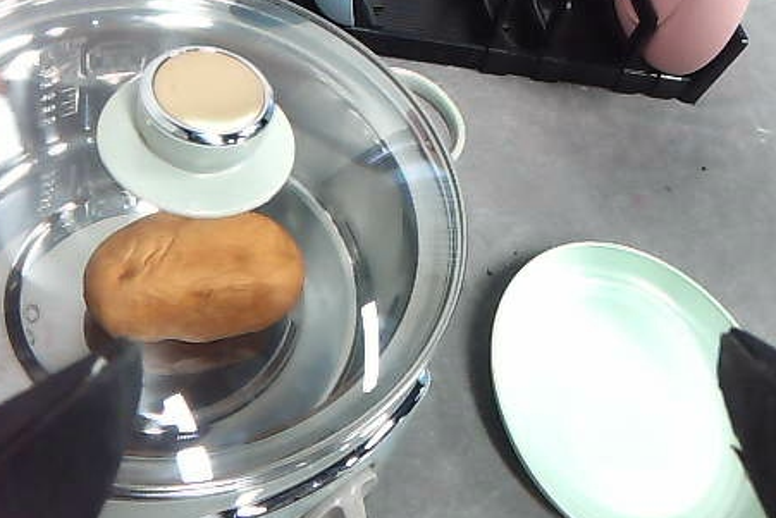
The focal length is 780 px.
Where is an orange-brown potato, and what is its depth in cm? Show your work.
Pixel: (172, 277)
Endpoints: (85, 277), (303, 277)
Apparent span = 303 − 85 = 218 px
Physical span ≈ 9.4 cm
Distance from the camera = focal length × physical span / apparent span = 780 × 9.4 / 218 = 33.6 cm
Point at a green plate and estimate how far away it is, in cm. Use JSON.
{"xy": [604, 334], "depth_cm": 51.8}
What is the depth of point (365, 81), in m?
0.394
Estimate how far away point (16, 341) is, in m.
0.356
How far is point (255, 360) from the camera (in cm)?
38.7
